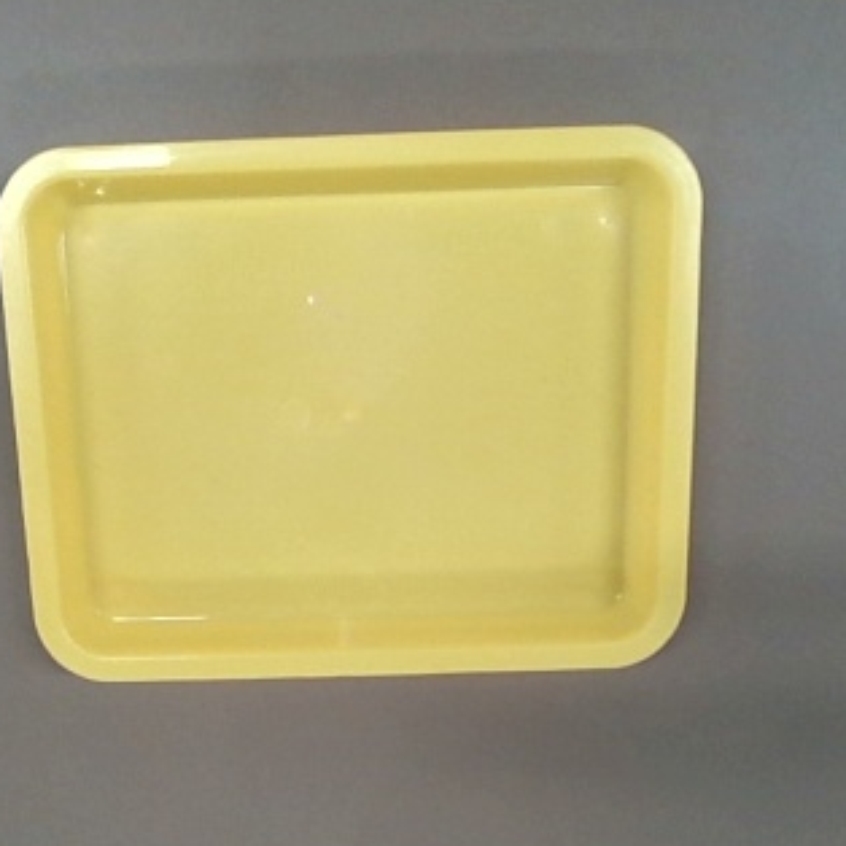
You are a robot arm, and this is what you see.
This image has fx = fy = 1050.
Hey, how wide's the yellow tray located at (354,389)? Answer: 32.9 centimetres
